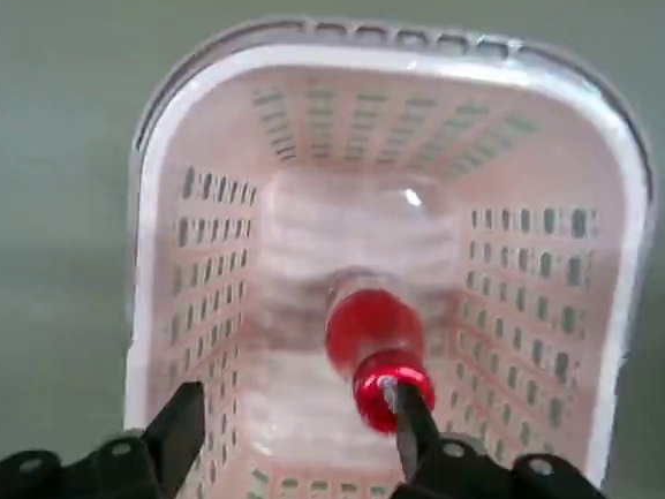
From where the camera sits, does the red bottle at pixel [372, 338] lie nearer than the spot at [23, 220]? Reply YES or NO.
YES

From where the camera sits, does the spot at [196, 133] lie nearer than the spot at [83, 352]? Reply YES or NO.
YES

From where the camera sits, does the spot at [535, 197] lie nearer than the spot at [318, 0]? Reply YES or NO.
YES

